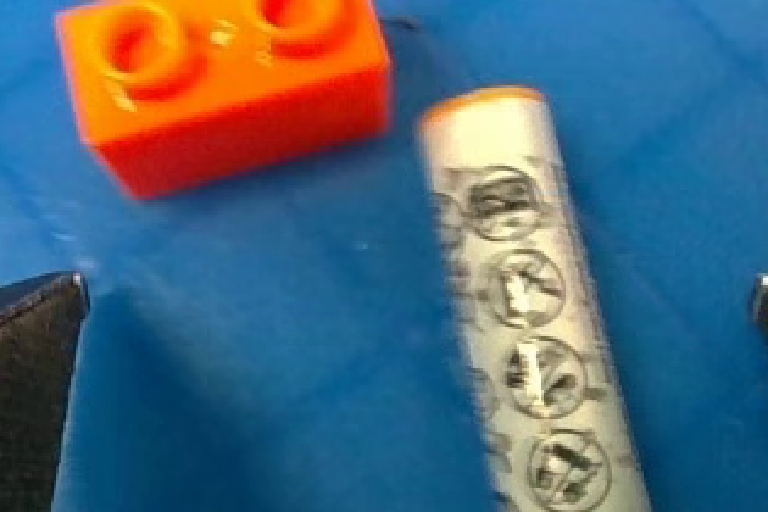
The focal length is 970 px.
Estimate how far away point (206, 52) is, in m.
0.101
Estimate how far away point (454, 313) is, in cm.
10.9
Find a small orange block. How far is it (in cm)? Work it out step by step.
Location: (220, 57)
Endpoints: (76, 111), (379, 28)
Size in pixels = √((379 - 76)² + (111 - 28)²) = 314 px
Actual size ≈ 3.3 cm
Depth = focal length × actual size / size in pixels = 970 × 3.3 / 314 = 10.2 cm
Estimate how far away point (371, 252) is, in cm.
11.1
